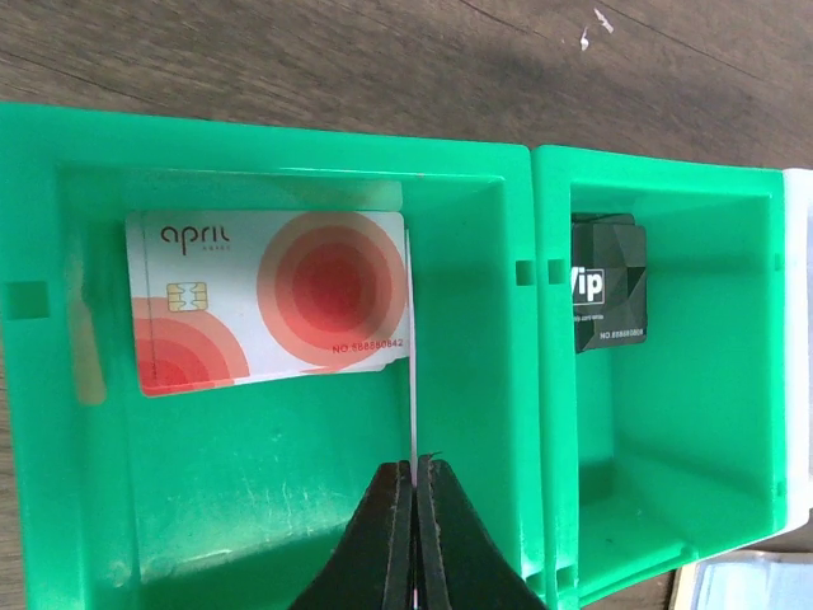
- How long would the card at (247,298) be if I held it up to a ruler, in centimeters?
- 8.9 centimeters.
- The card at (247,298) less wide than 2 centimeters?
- No.
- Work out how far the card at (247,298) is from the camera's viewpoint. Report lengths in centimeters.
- 16.0 centimeters.
